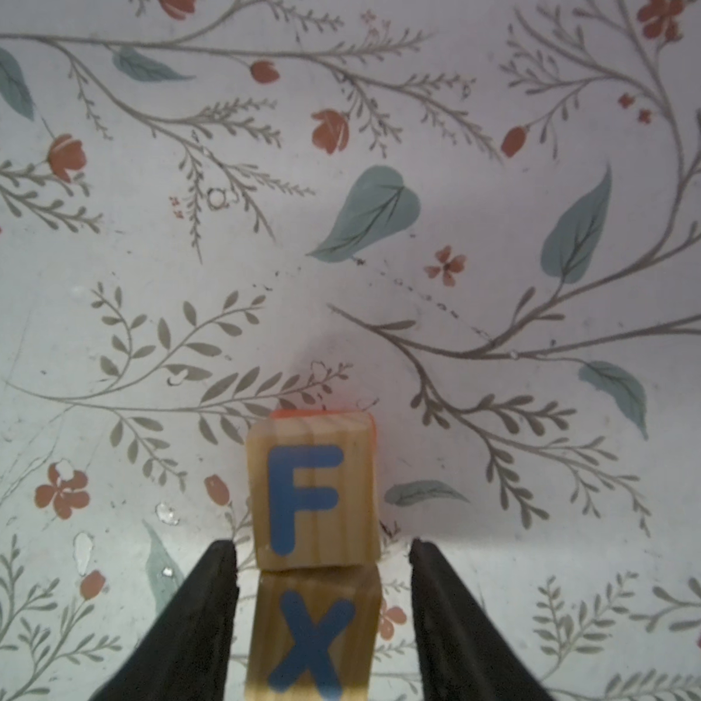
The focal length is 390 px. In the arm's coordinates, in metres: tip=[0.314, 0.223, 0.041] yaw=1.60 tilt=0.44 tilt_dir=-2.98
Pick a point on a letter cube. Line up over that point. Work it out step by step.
Letter cube: at (313, 497)
Where the gripper would land: (319, 564)
Error right in the image ≈ -0.001 m
Error up in the image ≈ 0.017 m
Image right, in the arm's axes = (cos(yaw), sin(yaw)) = (cos(1.60), sin(1.60)) = (-0.029, 1.000)
Image up, in the arm's axes = (-sin(yaw), cos(yaw)) = (-1.000, -0.029)
Move = error right × image right + error up × image up = -0.001 × (-0.029, 1.000) + 0.017 × (-1.000, -0.029) = (-0.017, -0.001) m
Goal = tip + move = (0.314, 0.223) + (-0.017, -0.001) = (0.297, 0.222) m
Distance to move = √((-0.017)² + (-0.001)²) = 0.017 m
Lined up already (within 0.02 m)? 0.017 < 0.02, so yes
